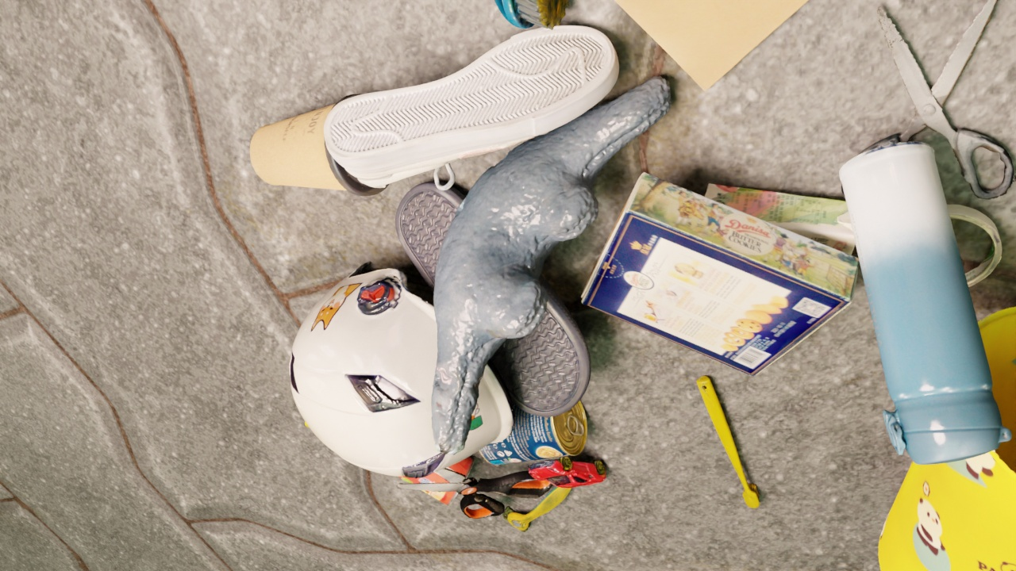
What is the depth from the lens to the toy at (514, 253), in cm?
62.3
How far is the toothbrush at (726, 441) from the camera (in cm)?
79.3
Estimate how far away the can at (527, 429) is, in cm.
83.8
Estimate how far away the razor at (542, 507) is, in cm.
96.2
